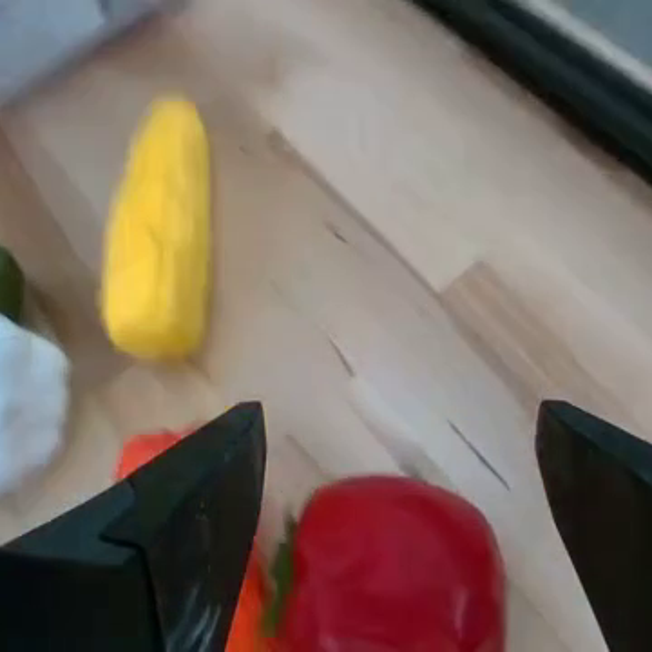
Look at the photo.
[request] Please identify which of the yellow squash at [156, 261] and the red fruit at [399, 576] is nearest the camera.
[reply] The red fruit.
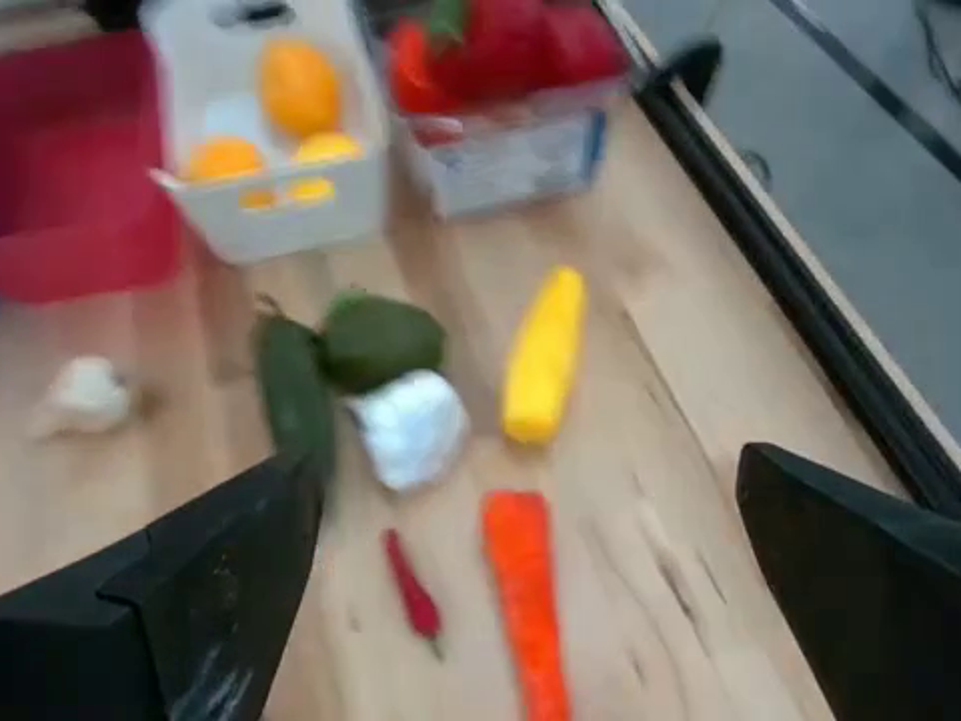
[request] Please identify which of the long orange carrot at [513, 513] and the yellow lemon at [309, 187] is nearest the camera.
[reply] The long orange carrot.
